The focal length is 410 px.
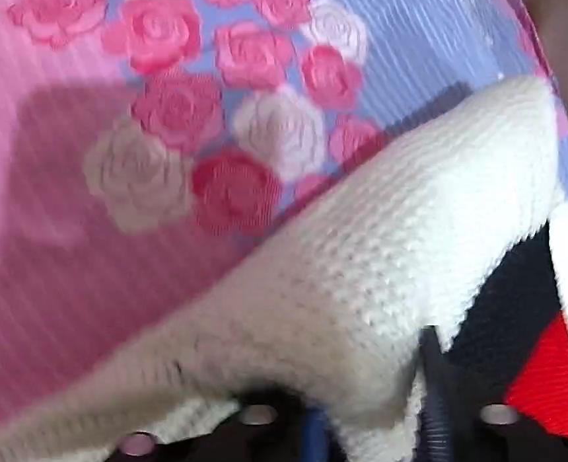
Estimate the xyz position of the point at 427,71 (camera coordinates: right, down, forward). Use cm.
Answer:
(7.4, -8.7, 19.6)

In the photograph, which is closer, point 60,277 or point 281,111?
point 60,277

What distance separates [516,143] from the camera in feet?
0.45

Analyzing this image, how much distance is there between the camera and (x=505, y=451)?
60mm

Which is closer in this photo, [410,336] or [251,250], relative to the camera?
[410,336]

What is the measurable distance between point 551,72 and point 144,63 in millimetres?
358

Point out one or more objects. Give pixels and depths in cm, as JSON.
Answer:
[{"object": "small knit sweater", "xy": [380, 252], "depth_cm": 11.0}]

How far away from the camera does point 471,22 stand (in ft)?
0.74

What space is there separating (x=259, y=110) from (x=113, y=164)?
0.06m

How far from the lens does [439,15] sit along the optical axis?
0.685 feet

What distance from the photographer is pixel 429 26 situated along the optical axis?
20.3 cm

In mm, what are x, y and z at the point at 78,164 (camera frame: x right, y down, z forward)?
(-64, -20, 112)

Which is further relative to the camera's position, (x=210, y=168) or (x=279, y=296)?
(x=210, y=168)

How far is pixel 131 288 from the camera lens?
0.11 m

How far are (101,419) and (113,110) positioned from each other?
0.09 m

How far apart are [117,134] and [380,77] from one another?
124 millimetres

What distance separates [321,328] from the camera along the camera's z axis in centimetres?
10.1

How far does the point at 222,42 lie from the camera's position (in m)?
0.14
